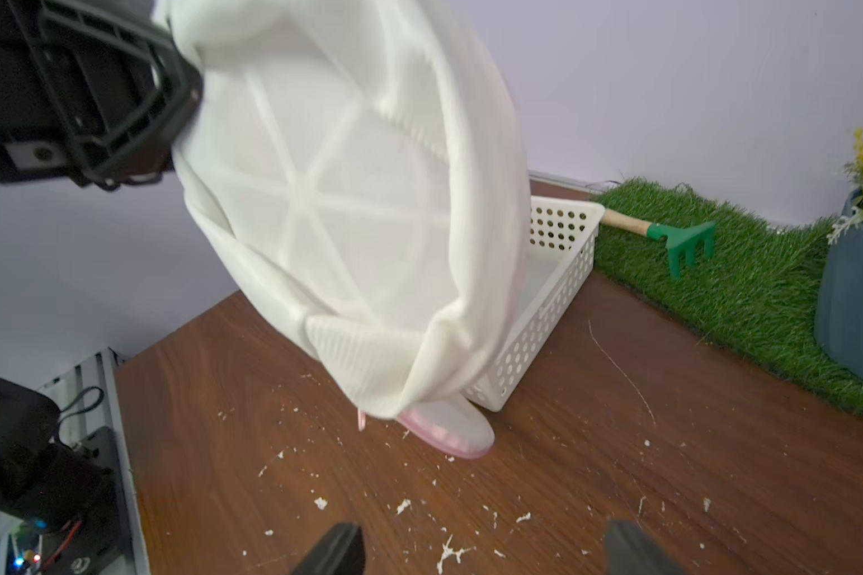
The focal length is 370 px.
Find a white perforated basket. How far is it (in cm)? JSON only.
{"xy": [564, 224], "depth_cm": 46.6}
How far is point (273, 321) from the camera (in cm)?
15.6
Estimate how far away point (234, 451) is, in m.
0.432
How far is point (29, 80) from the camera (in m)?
0.155
